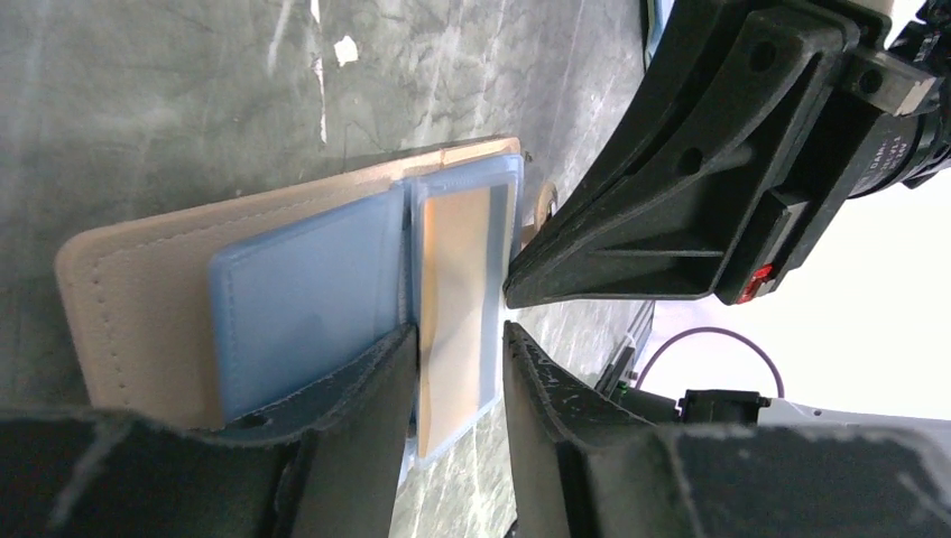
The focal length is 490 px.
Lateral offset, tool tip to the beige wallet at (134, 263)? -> That's 0.047 m left.
